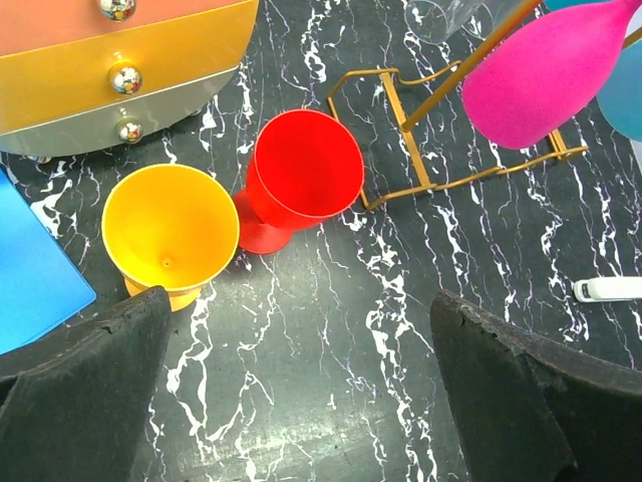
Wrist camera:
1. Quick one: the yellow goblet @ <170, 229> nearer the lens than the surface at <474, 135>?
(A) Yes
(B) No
A
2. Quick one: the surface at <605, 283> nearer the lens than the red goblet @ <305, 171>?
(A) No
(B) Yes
A
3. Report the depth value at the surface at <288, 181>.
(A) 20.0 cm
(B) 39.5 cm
B
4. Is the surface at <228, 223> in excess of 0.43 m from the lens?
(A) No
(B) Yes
A
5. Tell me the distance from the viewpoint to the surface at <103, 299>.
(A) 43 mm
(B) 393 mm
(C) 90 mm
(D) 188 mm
B
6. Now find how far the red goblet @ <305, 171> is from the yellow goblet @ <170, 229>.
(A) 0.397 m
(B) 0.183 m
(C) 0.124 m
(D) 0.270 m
C
